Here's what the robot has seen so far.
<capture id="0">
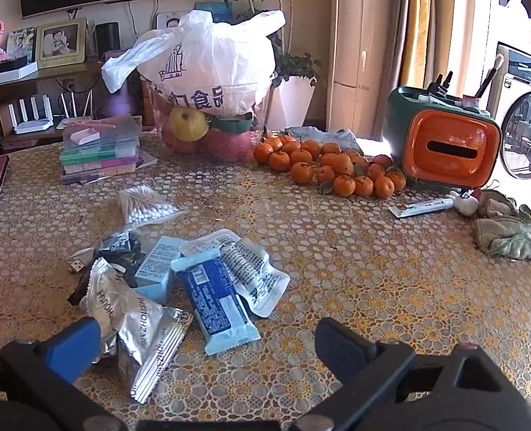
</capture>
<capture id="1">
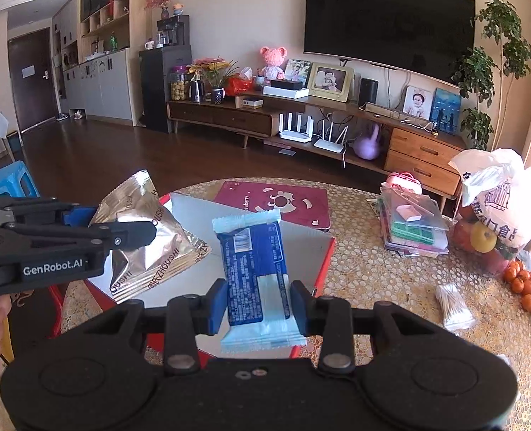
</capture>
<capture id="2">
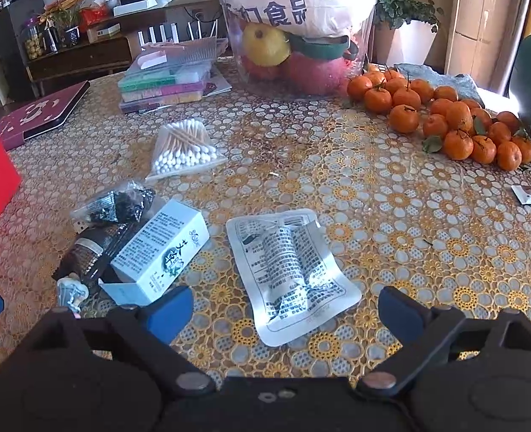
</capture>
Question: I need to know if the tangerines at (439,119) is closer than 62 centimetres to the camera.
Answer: Yes.

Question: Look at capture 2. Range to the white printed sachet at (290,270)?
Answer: Approximately 19.9 centimetres.

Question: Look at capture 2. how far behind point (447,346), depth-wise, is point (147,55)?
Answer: Around 36.7 centimetres deeper.

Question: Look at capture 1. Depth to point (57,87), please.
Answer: The depth is 351.0 centimetres.

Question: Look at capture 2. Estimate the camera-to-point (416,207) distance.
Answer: The camera is 25.4 centimetres from point (416,207).

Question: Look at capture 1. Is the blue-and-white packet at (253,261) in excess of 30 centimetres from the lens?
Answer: No.

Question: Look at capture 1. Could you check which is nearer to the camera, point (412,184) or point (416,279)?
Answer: It's point (416,279).

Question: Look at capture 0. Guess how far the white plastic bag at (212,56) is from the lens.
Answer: The camera is 49.2 centimetres from the white plastic bag at (212,56).

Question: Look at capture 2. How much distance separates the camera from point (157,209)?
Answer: Its depth is about 24.7 centimetres.

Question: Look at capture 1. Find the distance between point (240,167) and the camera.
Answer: That's 188.6 centimetres.

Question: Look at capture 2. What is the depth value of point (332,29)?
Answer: It's about 32.4 centimetres away.

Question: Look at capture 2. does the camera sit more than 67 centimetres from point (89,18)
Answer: Yes.

